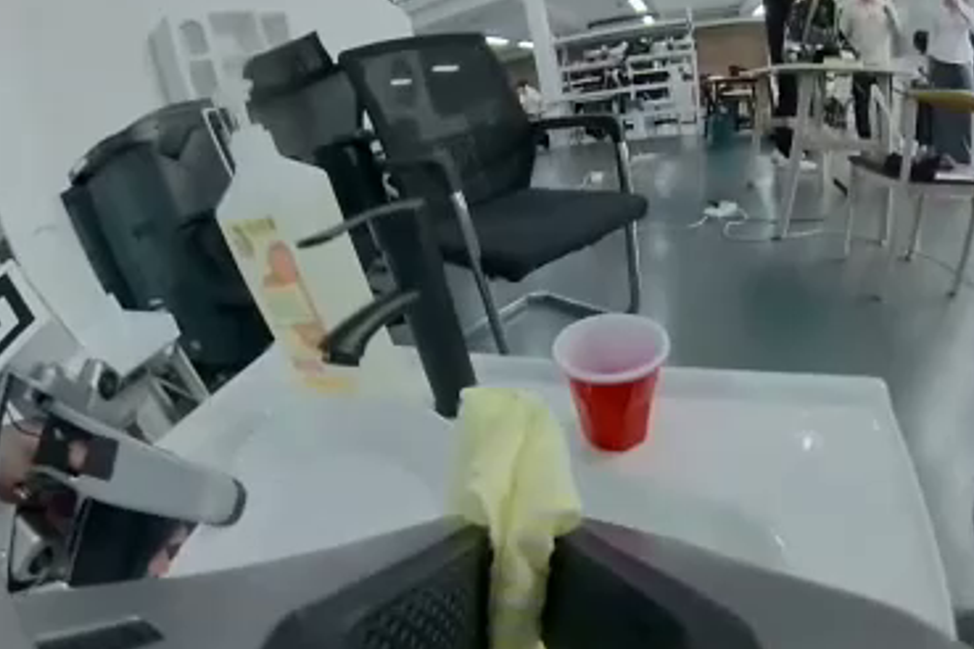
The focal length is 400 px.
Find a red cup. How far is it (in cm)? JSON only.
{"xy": [613, 357], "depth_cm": 28.1}
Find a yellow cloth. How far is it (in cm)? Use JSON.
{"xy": [508, 447], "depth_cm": 10.8}
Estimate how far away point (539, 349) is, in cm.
125.7
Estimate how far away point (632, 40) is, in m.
4.507
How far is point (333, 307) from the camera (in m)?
0.324
